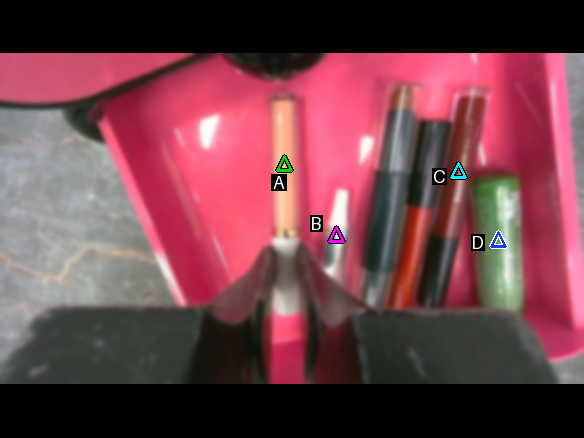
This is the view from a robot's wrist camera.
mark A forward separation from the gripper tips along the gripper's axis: 2.5 centimetres
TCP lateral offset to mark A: left by 0.1 centimetres
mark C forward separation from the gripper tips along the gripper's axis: 1.8 centimetres
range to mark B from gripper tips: 2.6 centimetres
